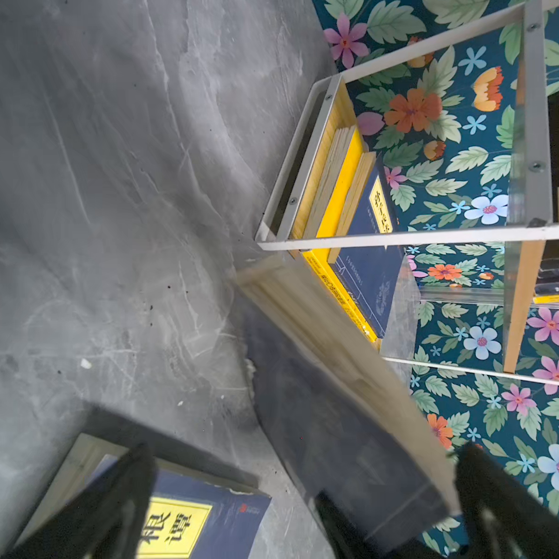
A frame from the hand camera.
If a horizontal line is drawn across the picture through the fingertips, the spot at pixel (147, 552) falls below it.
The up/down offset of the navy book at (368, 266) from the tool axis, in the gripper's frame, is 0.06 m down.
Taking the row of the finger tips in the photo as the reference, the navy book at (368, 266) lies above it.
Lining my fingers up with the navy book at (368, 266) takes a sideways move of 0.06 m to the right.
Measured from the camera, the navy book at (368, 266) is 0.35 m away.
